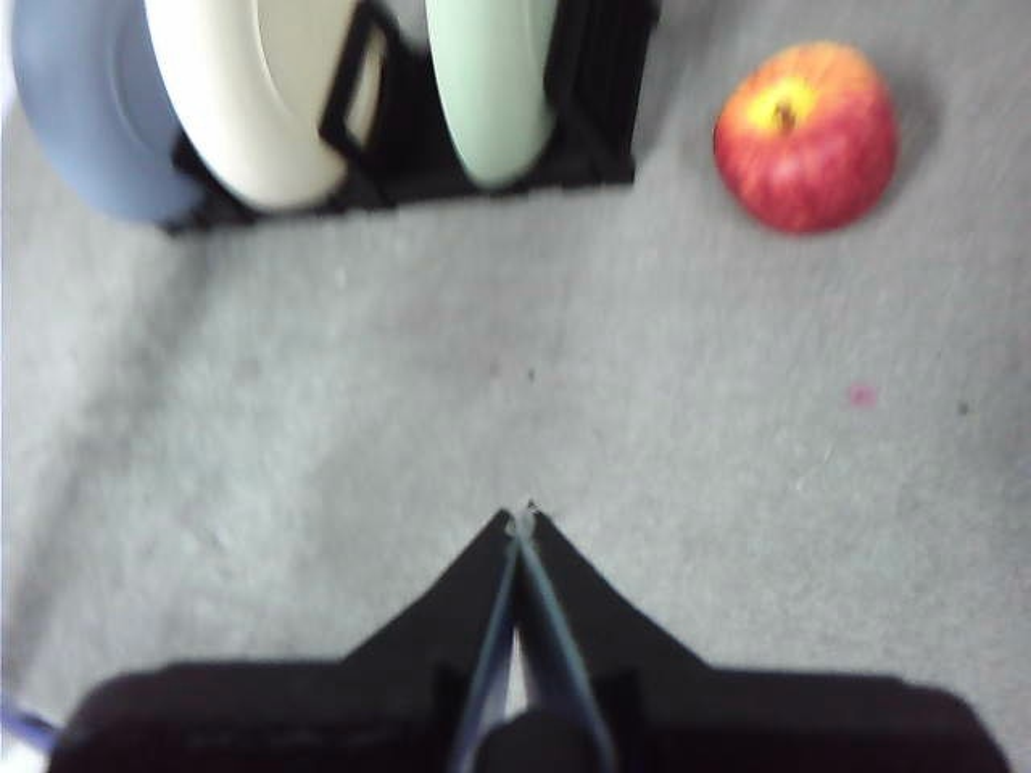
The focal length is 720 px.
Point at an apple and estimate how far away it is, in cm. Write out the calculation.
Pixel: (806, 137)
Edges: (756, 70), (866, 213)
Apparent size = sqrt((866 - 756)^2 + (213 - 70)^2) = 180 px
Physical size: about 7.6 cm
Depth = focal length * physical size / apparent size = 720 * 7.6 / 180 = 30.4 cm
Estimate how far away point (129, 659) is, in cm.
46.7
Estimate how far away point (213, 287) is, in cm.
55.0
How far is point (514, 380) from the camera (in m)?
0.39
